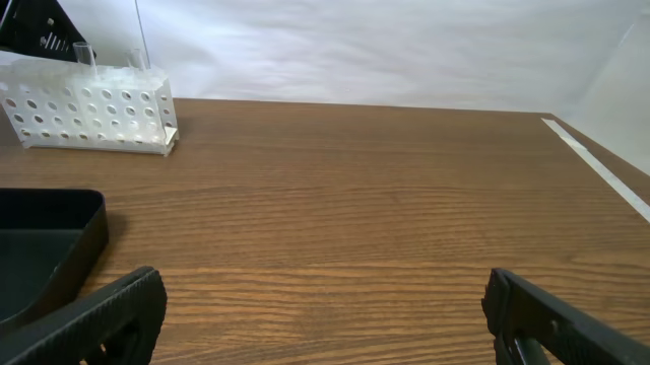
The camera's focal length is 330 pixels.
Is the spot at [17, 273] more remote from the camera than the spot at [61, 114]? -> No.
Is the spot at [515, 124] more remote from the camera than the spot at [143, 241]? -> Yes.
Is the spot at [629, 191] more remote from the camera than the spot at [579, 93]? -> No.
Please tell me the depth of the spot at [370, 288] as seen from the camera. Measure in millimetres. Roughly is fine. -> 289
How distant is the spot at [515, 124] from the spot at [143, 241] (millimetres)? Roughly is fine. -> 635
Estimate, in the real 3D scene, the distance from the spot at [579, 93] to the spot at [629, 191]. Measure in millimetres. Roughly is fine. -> 288
